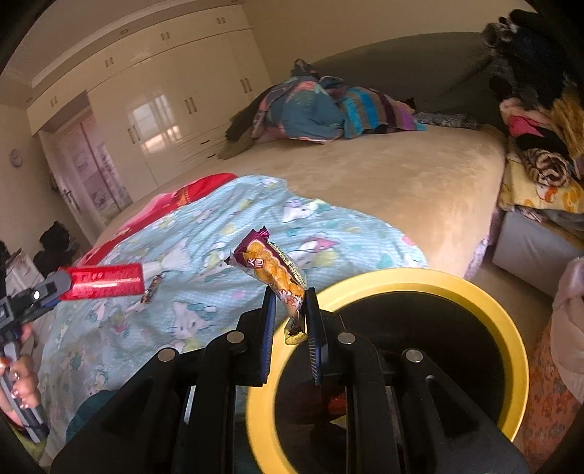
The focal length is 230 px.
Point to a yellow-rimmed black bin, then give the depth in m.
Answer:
(431,281), 0.211 m

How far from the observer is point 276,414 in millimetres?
163

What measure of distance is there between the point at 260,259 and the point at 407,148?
2.558 ft

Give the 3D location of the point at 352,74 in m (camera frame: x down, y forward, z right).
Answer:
(-1.321, 1.394, 0.494)

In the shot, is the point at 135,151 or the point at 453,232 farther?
the point at 135,151

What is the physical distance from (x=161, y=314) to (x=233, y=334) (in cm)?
32.5

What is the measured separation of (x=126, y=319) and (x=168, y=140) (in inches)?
106.26

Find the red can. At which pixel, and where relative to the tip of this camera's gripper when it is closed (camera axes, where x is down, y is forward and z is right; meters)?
(106,281), offset (-0.001, 0.012, -0.158)

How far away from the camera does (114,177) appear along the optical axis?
2.646 m

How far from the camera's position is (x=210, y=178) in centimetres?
81.7

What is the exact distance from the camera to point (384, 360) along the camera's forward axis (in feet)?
0.231

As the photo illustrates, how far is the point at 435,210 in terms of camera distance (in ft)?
1.248

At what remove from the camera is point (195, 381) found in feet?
0.207

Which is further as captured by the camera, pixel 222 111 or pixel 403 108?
pixel 222 111

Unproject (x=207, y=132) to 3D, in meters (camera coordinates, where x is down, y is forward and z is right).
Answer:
(-1.387, 2.525, -1.074)

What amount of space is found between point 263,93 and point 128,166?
6.464ft

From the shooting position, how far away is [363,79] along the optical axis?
132.9cm

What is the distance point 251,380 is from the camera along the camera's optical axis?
0.066 metres

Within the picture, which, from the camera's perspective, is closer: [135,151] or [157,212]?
[157,212]
